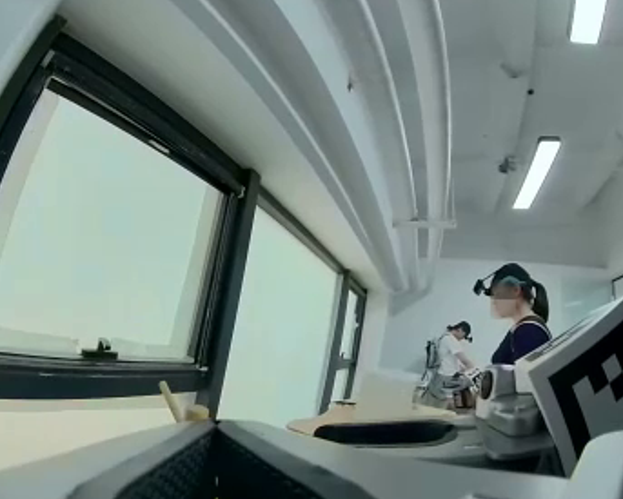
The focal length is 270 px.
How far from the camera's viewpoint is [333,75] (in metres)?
0.97

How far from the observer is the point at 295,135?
1.02 meters

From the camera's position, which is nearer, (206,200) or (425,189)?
(206,200)

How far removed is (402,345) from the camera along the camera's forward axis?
3.94 m

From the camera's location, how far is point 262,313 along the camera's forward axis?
1.41 m

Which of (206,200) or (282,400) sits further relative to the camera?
(282,400)

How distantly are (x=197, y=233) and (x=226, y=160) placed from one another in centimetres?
33.0

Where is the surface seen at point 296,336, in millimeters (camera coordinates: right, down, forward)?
(-81, 593, 1839)

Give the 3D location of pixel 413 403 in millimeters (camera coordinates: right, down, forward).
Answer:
(530, 715, 1243)

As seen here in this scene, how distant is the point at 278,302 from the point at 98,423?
1139 millimetres

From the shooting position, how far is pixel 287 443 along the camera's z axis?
0.08m

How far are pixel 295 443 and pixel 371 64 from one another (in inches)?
42.57

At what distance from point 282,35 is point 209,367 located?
121.6 cm

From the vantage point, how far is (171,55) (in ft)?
2.02

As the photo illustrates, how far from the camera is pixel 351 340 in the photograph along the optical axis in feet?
10.41

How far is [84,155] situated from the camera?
0.59m

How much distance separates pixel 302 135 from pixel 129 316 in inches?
36.59

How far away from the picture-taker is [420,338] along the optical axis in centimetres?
393.0

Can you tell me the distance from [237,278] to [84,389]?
694 mm

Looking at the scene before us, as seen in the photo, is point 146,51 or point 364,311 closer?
point 146,51

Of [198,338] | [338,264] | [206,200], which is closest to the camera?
[198,338]

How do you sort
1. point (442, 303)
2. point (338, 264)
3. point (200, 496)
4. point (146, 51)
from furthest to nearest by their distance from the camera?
1. point (442, 303)
2. point (338, 264)
3. point (146, 51)
4. point (200, 496)

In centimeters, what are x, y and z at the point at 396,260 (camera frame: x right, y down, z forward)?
(87.9, 10.2, 293.6)
